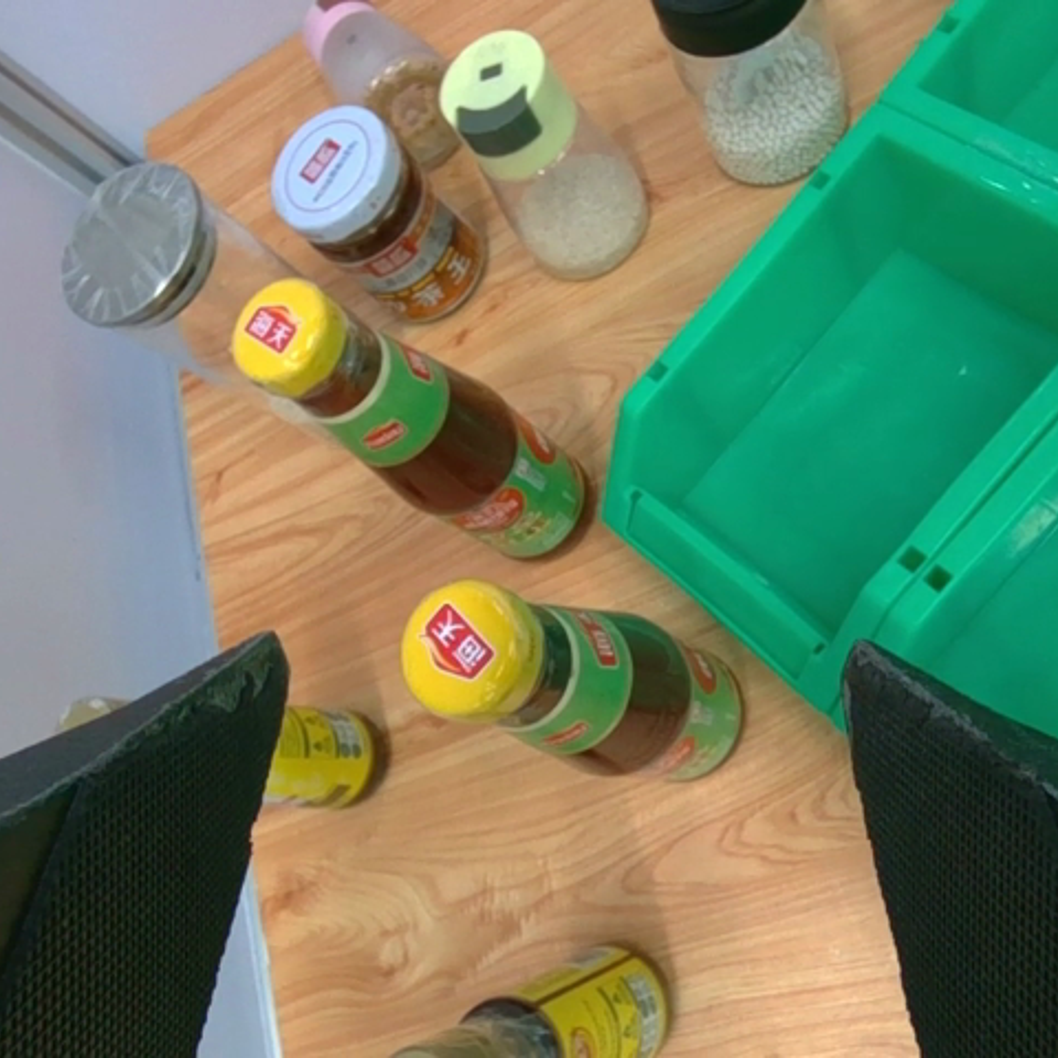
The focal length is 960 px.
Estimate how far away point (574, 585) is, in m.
0.422
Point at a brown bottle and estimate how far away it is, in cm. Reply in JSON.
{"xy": [419, 419], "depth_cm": 30.8}
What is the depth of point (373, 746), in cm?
42.7
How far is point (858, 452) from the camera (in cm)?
38.5
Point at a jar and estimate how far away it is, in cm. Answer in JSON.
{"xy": [556, 166], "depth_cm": 39.8}
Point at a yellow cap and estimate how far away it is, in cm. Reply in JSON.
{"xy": [472, 638], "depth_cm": 21.8}
